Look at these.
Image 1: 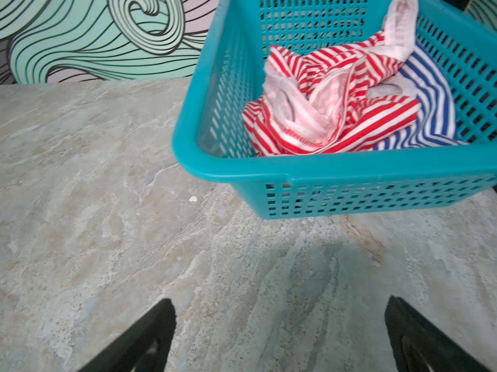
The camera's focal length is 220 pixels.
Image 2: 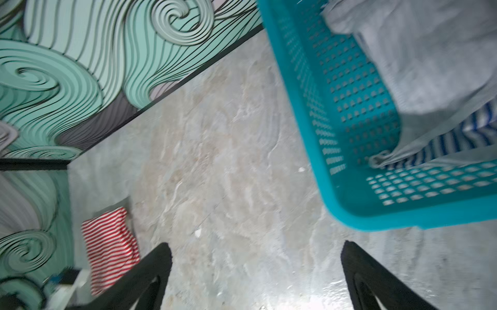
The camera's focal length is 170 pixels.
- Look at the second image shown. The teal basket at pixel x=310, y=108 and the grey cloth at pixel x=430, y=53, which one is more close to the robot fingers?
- The teal basket.
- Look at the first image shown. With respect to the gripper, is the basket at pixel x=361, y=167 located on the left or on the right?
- Right, judging by the image.
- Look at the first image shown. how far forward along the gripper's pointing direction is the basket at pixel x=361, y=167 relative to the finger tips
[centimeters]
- Something like 3.5 cm.
